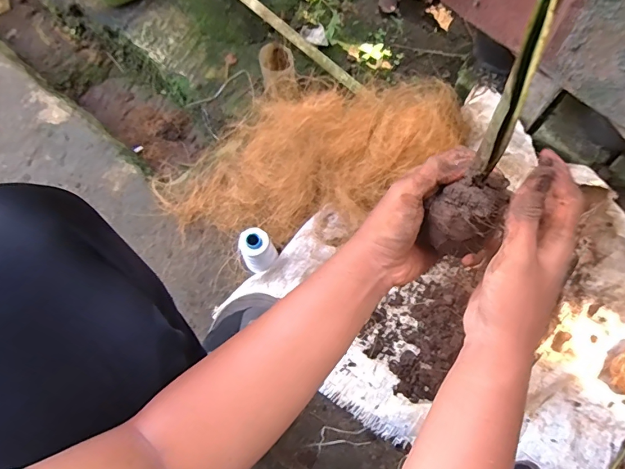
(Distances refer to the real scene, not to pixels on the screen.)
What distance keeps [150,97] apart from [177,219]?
44.4 centimetres

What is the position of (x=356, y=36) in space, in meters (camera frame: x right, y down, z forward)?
(0.099, -0.426, 0.966)

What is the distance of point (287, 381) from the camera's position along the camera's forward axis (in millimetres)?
356

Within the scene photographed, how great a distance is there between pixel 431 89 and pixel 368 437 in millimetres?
594

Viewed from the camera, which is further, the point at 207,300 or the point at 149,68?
the point at 149,68

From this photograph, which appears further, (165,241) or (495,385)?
(165,241)

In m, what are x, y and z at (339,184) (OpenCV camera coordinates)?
(0.049, -0.085, 0.763)

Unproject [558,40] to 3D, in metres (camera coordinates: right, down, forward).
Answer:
(0.338, -0.263, 0.584)

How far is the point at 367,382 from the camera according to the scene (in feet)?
2.326

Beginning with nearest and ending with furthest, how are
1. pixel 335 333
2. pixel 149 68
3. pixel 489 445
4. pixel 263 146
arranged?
pixel 489 445 → pixel 335 333 → pixel 263 146 → pixel 149 68

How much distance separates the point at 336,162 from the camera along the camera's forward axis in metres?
0.756

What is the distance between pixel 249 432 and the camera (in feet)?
1.132

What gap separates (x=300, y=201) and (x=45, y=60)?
2.520 feet

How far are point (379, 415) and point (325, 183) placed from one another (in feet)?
1.342

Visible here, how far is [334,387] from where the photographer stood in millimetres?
706

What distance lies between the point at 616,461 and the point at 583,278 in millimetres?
311

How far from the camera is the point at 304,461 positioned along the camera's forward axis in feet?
2.223

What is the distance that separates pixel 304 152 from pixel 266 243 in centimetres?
17.6

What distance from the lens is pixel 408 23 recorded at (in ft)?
3.176

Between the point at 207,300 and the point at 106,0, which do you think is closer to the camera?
the point at 207,300

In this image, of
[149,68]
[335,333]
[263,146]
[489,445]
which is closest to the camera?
[489,445]

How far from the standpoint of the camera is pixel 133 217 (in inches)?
33.45

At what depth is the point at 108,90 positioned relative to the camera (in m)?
1.131
